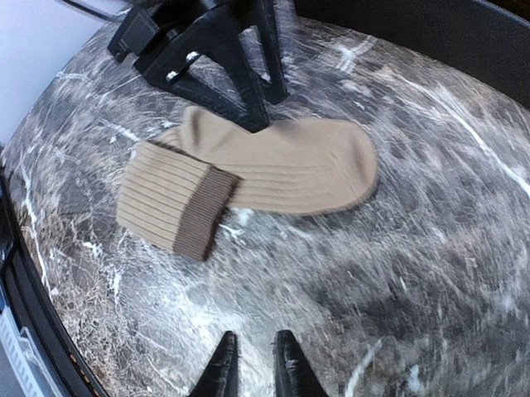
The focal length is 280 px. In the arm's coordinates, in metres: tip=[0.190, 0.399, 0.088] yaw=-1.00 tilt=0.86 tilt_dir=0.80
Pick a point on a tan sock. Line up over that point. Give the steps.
Tan sock: at (310, 165)
Spot straight below the gripper: (291, 328)
Gap right in the picture: about 0.017 m
Gap up in the picture: about 0.110 m
Picture right, in the arm's axes = (cos(yaw), sin(yaw)) = (cos(-1.00), sin(-1.00)) = (0.540, -0.841)
Picture up, in the arm's axes = (-sin(yaw), cos(yaw)) = (0.841, 0.540)
Move = gap right * picture right + gap up * picture up = 0.017 * (0.540, -0.841) + 0.110 * (0.841, 0.540) = (0.102, 0.045) m
New position = tip + move = (0.190, 0.399) + (0.102, 0.045) = (0.292, 0.444) m
Length of the move = sqrt(0.102^2 + 0.045^2) = 0.111 m
Lined up to begin with (within 0.02 m)? 0.111 >= 0.02, so no
